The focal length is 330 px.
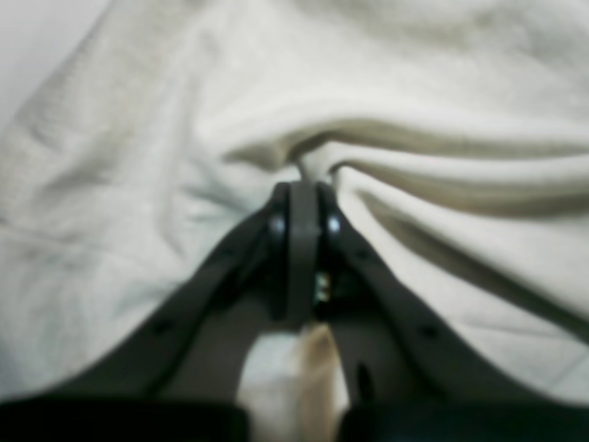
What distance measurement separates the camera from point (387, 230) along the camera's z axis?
12.8 centimetres

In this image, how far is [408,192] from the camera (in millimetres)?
127

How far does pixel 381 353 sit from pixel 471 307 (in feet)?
0.26

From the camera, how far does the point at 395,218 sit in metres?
0.13

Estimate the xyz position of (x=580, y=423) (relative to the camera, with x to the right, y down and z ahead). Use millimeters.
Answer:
(36, 26, 41)

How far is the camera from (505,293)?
0.422 ft

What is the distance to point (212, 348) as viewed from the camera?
0.07 metres

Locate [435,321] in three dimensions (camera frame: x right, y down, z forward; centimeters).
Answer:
(2.8, 2.0, 6.5)

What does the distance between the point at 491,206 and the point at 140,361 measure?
0.418 feet

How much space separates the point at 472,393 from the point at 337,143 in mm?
95

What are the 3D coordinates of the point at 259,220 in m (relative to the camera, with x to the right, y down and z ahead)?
(-0.010, 0.000, 0.098)

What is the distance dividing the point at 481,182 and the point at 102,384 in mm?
129

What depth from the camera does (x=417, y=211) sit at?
0.12 m

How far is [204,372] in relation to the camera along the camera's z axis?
0.07 metres

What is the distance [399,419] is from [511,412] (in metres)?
0.01

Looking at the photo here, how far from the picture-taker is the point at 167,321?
0.210ft

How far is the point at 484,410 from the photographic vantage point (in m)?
0.04
